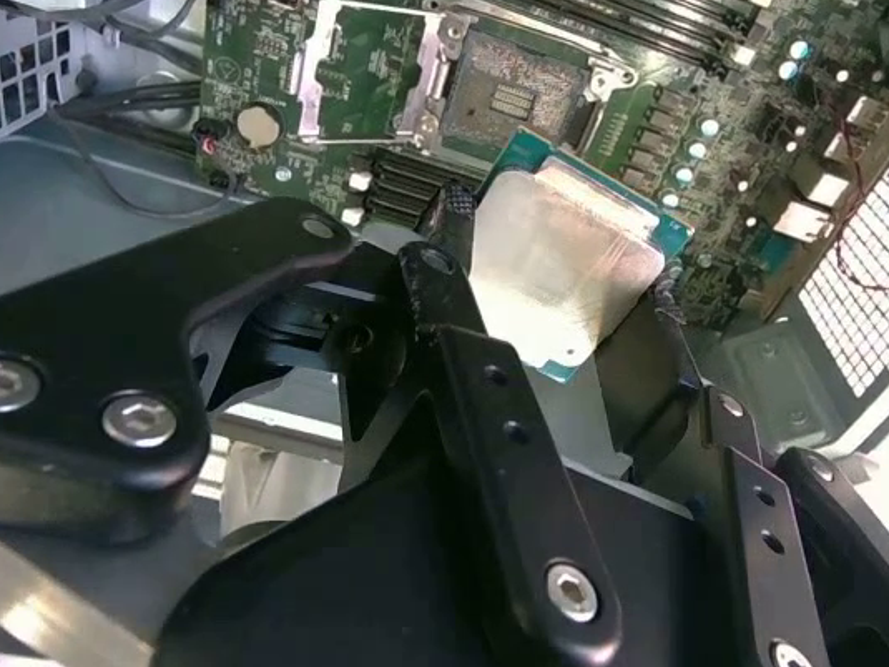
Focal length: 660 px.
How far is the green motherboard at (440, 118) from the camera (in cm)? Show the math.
Physical size ≈ 30.2 cm
Opposite edges: (205, 118), (831, 118)
Size in the image = 831 − 205 = 626 px
Distance from the camera = focal length × physical size ÷ size in the image = 660 × 30.2 ÷ 626 = 31.8 cm
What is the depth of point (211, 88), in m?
0.313
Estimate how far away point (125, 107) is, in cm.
32.7
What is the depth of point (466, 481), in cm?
7.2
